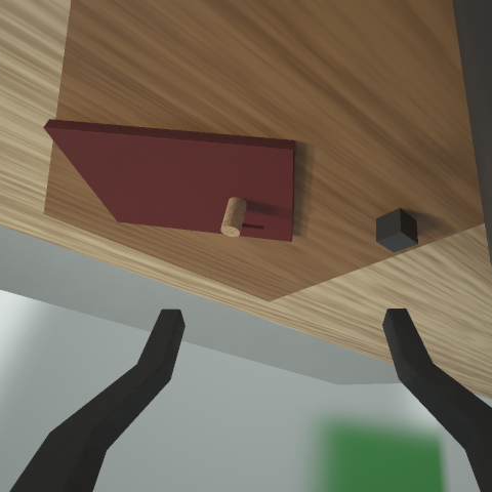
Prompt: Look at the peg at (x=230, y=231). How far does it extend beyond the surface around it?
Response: about 2.6 cm

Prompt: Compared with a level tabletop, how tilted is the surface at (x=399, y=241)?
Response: about 0 degrees

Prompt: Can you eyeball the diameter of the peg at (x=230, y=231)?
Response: about 1.4 cm

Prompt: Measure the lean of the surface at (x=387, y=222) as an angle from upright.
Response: about 0 degrees

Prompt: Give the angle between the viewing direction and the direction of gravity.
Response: about 62 degrees

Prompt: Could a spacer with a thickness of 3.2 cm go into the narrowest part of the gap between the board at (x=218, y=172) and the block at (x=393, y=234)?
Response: yes

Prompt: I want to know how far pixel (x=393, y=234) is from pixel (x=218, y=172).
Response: about 13.0 cm

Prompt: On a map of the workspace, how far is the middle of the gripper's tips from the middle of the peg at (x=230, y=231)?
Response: about 8.1 cm

